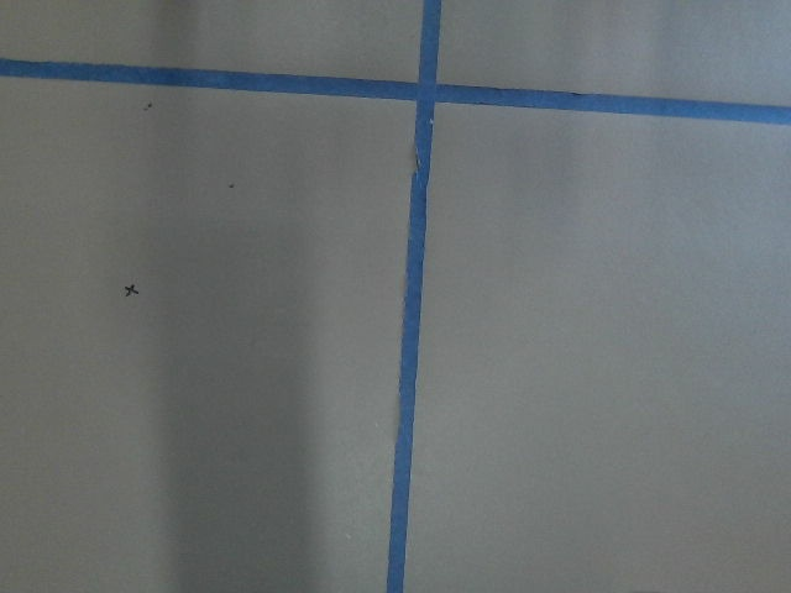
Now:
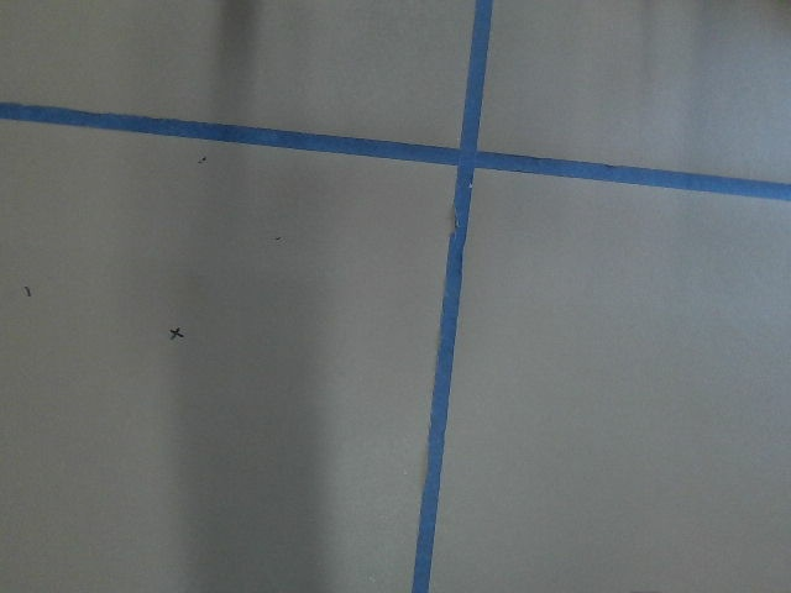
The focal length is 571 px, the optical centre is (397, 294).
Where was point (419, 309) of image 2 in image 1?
[383, 254]
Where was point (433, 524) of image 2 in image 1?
[408, 476]
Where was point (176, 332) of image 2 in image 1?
[130, 289]
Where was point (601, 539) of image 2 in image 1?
[582, 484]
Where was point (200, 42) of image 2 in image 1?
out of view
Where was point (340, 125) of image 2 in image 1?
[291, 63]
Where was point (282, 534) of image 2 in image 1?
[253, 493]
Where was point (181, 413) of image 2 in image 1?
[141, 372]
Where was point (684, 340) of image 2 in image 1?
[661, 275]
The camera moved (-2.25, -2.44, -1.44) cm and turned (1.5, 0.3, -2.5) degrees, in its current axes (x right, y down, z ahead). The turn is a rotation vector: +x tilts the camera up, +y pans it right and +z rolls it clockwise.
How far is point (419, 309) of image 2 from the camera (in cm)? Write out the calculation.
Match in image 1: (383, 254)
Lens distortion: small
Corrected for the turn = (383, 254) rotated by (-1.5, -0.3, 2.5) degrees = (381, 268)
Shift in y = 268 - 309 = -41 px
Pixels from centre = 268 - 294 = -26 px
Depth = (focal length * move down - pixels from centre * move ahead) / shift = (571 * (-2.44) - (-26) * (-1.44)) / (-41) = (-1393.24 - 37.44) / (-41) = -1430.68 / (-41) = 34.9 cm
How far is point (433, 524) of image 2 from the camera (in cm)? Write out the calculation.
Match in image 1: (408, 476)
Lens distortion: small
Corrected for the turn = (408, 476) rotated by (-1.5, -0.3, 2.5) degrees = (397, 493)
Shift in x = 397 - 433 = -36 px
Pixels from centre = 397 - 397 = 0 px
Depth = (focal length * move right - pixels from centre * move ahead) / shift = (571 * (-2.25) - 0 * (-1.44)) / (-36) = (-1284.75 - 0) / (-36) = -1284.75 / (-36) = 35.7 cm
